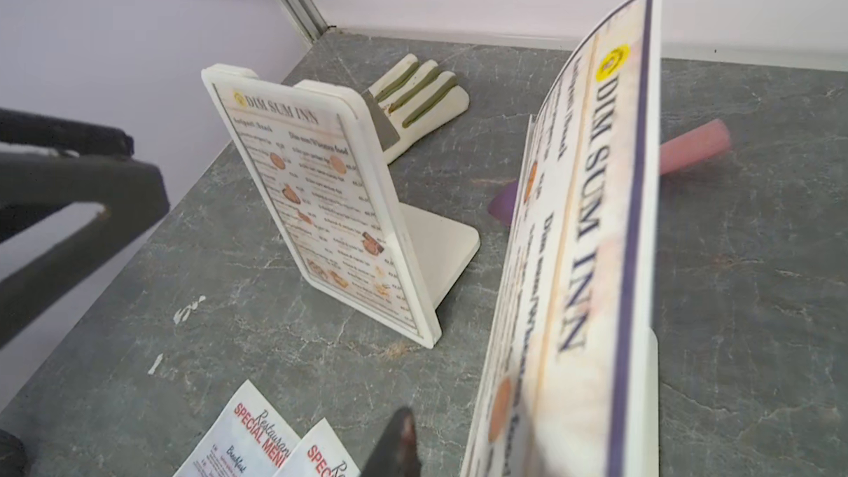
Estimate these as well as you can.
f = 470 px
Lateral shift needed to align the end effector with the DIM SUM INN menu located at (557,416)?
Roughly 1.4 cm to the right.
